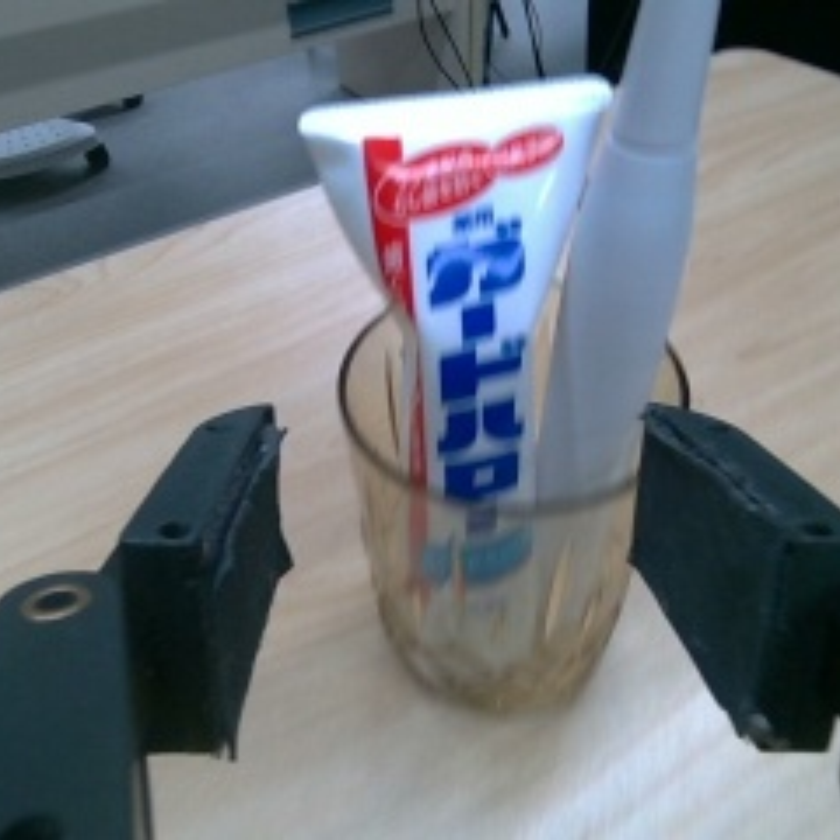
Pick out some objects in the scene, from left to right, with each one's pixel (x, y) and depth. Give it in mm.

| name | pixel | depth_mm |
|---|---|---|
| white toothpaste tube | [460, 204] | 143 |
| clear plastic cup | [523, 621] | 186 |
| white electric toothbrush | [635, 218] | 139 |

